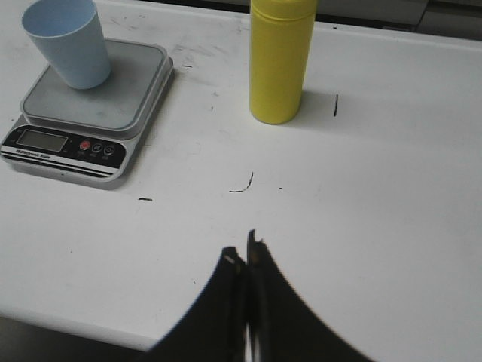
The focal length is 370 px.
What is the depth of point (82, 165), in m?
0.403
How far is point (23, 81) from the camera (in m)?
0.505
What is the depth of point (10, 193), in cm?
40.9
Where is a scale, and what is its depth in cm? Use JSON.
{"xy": [86, 114], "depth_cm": 42.2}
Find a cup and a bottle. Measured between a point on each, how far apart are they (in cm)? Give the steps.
Cup: pixel (67, 42), depth ≈ 37.1 cm
Bottle: pixel (280, 61), depth ≈ 37.3 cm
Gap in the image plane ≈ 21.3 cm
Depth gap = 37.3 − 37.1 = 0.2 cm
Distance = √(gap in the image plane² + depth gap²) = √(21.3² + 0.2²) = 21.3 cm
